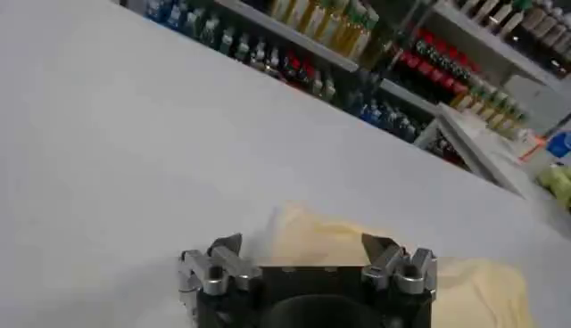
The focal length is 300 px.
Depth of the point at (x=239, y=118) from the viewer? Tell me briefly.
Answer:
That's 38.4 centimeters.
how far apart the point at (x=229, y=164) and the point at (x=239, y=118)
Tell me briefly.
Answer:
Somewhere around 9.6 centimeters.
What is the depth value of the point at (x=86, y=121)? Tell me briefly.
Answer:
Looks like 26.0 centimeters.
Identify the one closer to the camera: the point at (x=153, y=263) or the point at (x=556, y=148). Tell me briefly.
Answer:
The point at (x=153, y=263) sits closer.
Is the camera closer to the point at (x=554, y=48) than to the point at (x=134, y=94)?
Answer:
No
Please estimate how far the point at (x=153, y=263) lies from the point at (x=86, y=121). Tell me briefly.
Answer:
Roughly 15.0 centimeters.
